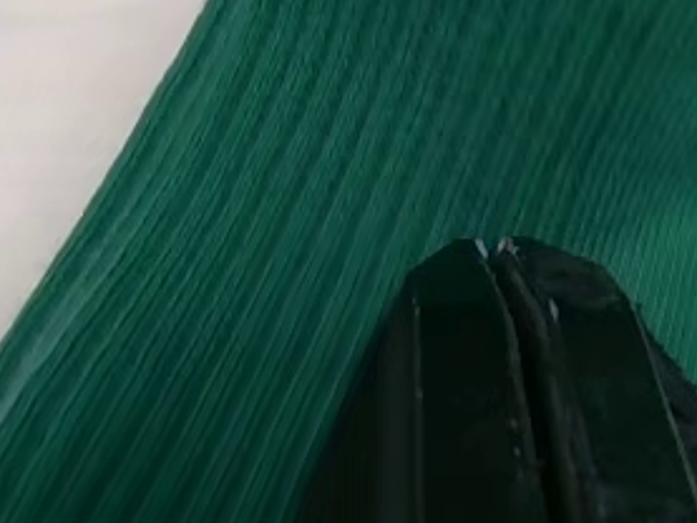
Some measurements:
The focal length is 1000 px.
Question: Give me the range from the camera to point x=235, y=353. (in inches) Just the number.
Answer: 3.5

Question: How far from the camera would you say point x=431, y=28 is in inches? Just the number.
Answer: 4.0

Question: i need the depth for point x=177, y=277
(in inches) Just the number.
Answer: 3.6

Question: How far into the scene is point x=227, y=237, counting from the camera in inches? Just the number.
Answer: 3.7

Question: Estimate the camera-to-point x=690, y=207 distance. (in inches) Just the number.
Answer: 4.2

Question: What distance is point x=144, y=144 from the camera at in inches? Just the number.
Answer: 4.0

